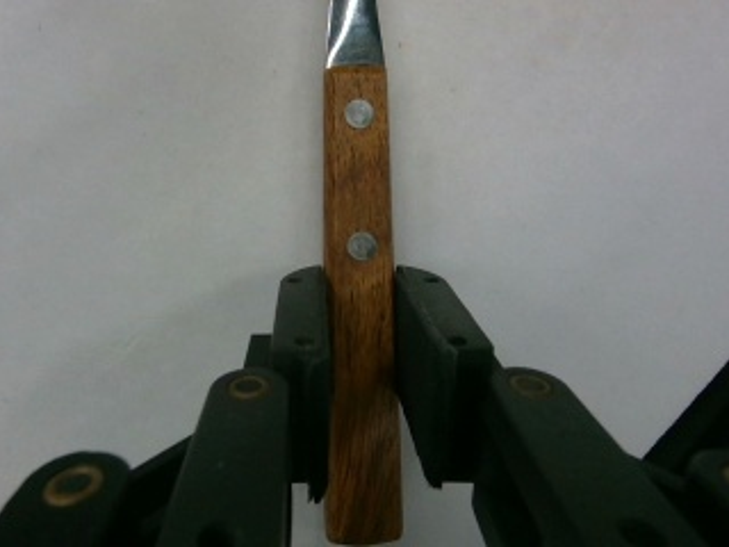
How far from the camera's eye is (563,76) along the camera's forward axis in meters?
0.122

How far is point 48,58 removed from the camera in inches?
4.17

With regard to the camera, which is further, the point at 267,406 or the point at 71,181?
the point at 71,181

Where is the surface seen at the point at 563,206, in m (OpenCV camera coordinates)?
(0.046, -0.016, 0.120)

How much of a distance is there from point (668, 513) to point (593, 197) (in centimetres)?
8.6

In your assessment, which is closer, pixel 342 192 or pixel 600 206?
pixel 342 192

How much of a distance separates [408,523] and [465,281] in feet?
0.184

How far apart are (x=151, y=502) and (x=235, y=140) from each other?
0.256ft

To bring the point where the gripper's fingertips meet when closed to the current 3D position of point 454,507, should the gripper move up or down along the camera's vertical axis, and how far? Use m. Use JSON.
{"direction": "down", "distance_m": 0.045}

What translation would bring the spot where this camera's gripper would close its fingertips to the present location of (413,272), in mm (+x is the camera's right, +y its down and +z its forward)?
(10, -8, -20)

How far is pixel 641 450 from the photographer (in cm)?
12.0

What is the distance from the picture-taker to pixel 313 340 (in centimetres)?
7.2

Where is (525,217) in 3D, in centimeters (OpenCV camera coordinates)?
(3.7, -1.3, 11.9)

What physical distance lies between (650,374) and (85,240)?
0.133 metres

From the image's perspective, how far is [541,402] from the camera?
0.219 ft

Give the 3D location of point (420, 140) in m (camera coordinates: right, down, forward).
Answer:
(0.013, -0.031, 0.116)

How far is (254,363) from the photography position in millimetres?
80

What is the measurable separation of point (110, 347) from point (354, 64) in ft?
0.258

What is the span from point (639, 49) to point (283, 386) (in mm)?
119

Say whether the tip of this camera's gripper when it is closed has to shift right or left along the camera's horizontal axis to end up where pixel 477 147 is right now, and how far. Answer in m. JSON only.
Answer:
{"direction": "right", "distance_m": 0.027}

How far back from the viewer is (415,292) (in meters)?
0.086

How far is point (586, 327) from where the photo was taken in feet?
0.392

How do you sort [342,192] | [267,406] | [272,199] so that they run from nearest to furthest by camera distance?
1. [267,406]
2. [342,192]
3. [272,199]

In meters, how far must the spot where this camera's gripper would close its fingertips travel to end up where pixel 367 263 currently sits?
0.026

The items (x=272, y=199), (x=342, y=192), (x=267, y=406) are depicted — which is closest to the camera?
(x=267, y=406)

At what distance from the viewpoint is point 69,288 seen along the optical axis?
10.4 centimetres

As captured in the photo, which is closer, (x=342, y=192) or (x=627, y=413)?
(x=342, y=192)
